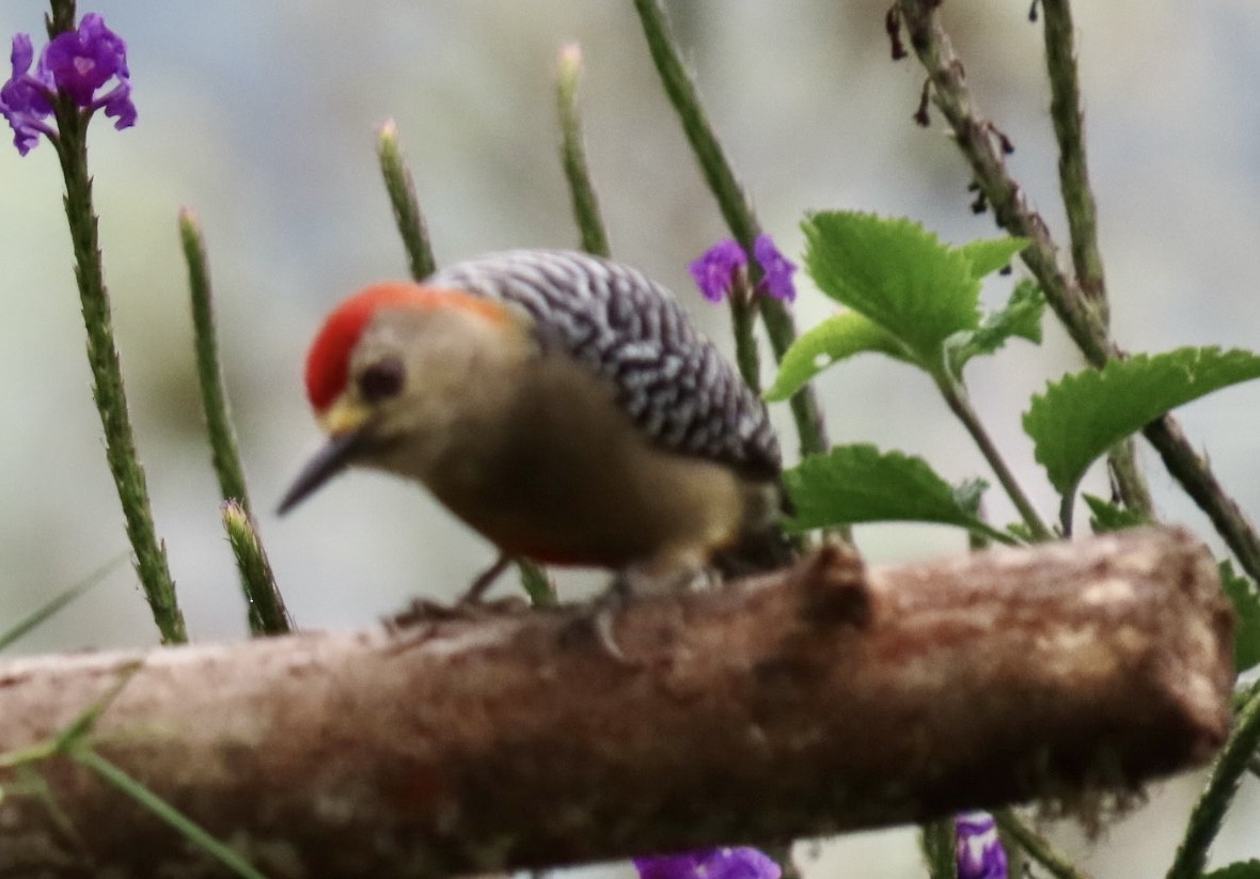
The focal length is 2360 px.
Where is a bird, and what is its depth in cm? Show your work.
Location: (552, 417)
Endpoints: (317, 336), (783, 496)
Size in the image = sqrt((783 - 317)^2 + (496 - 336)^2) = 493 px
Physical size: about 10.9 cm
Depth = focal length * physical size / size in the image = 2360 * 10.9 / 493 = 52.2 cm
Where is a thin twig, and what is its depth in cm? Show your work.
Location: (422, 270)
Endpoints: (380, 126), (539, 595)
Size in the image = sqrt((539 - 380)^2 + (595 - 126)^2) = 495 px
Physical size: about 13.4 cm
Depth = focal length * physical size / size in the image = 2360 * 13.4 / 495 = 63.9 cm
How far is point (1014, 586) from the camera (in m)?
0.459
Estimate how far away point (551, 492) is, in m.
0.517
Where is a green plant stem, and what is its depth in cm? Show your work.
Location: (110, 377)
Endpoints: (60, 99), (166, 640)
Size in the image = sqrt((166 - 60)^2 + (640 - 99)^2) = 551 px
Physical size: about 13.6 cm
Depth = focal length * physical size / size in the image = 2360 * 13.6 / 551 = 58.3 cm
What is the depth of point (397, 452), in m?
0.496
